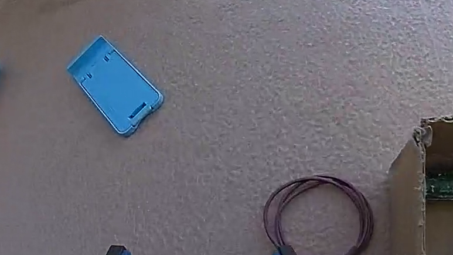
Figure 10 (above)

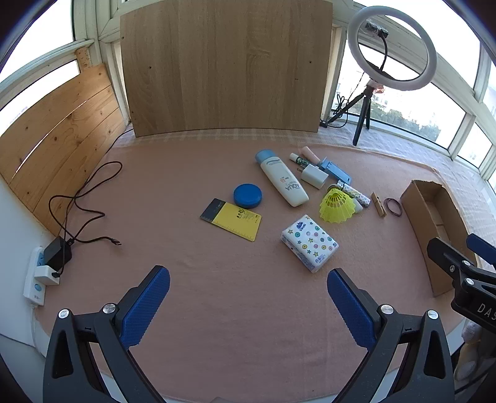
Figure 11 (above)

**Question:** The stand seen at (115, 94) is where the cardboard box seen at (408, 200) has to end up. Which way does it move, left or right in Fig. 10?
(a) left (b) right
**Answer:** (a)

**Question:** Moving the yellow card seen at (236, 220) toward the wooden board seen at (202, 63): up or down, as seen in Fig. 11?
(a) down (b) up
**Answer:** (b)

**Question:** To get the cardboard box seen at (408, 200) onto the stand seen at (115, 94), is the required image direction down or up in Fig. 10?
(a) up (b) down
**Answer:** (a)

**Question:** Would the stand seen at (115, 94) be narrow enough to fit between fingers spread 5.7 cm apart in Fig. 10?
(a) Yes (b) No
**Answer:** (a)

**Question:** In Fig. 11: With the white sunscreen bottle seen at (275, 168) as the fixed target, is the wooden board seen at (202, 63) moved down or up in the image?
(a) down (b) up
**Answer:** (a)

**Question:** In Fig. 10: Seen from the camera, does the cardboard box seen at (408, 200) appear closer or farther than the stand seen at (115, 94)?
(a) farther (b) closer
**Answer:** (b)

